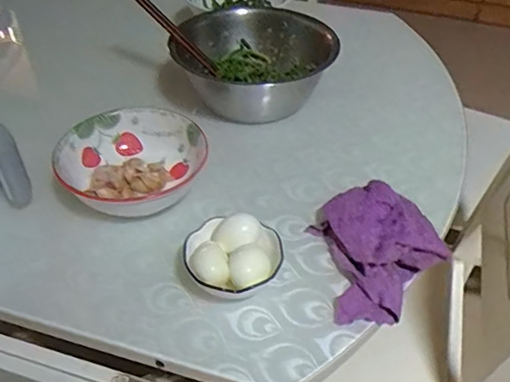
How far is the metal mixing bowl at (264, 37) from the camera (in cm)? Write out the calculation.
Endpoints: (167, 47), (340, 47)
Actual span: about 26.9 cm
Apparent span = 340 - 167 = 173 px
Focal length: about 530 px
Depth = focal length * actual span / apparent span = 530 * 26.9 / 173 = 82.4 cm
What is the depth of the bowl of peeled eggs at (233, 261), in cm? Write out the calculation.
Endpoints: (183, 255), (283, 255)
Actual span: about 10.6 cm
Apparent span = 283 - 183 = 100 px
Depth = focal length * actual span / apparent span = 530 * 10.6 / 100 = 56.2 cm
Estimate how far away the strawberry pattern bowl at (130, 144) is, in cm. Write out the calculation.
Endpoints: (51, 160), (206, 160)
Actual span: about 19.3 cm
Apparent span = 206 - 51 = 155 px
Depth = focal length * actual span / apparent span = 530 * 19.3 / 155 = 66.0 cm
